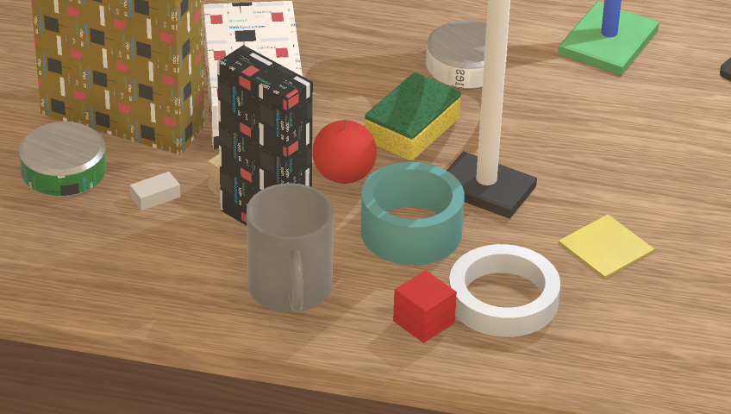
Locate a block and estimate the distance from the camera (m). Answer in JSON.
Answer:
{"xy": [424, 306], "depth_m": 2.126}

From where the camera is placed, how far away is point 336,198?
230.6 cm

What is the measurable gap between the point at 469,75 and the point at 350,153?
21.0 cm

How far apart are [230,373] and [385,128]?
342 millimetres

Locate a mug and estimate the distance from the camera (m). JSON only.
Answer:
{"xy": [290, 247], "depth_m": 2.125}

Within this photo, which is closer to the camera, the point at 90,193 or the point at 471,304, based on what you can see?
the point at 471,304

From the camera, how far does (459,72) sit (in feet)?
7.98

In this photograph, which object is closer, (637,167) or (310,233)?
(310,233)

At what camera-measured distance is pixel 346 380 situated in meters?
2.12

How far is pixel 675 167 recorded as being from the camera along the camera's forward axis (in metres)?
2.36

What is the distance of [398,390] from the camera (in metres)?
2.11

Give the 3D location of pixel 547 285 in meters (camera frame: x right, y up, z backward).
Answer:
(0.171, -0.074, -2.177)

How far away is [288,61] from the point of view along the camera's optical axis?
7.825 feet

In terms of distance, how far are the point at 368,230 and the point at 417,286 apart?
111 mm

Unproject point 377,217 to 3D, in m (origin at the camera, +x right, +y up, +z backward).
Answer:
(0.011, -0.010, -2.212)

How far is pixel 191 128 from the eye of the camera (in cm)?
236.0

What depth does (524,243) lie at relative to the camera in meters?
2.26

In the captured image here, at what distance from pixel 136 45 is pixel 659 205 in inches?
21.28
